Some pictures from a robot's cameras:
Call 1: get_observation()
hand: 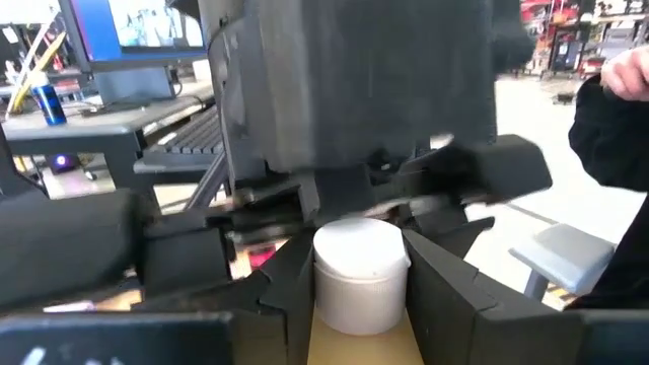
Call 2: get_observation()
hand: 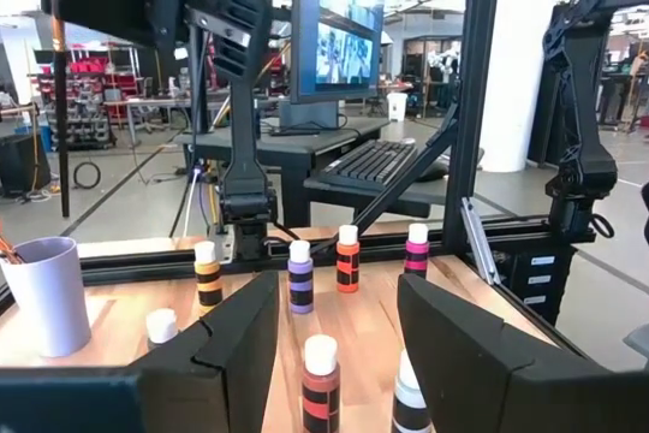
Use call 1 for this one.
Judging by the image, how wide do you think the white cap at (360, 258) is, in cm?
about 2.4 cm
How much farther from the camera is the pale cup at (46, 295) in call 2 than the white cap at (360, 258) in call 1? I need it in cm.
35.2 cm
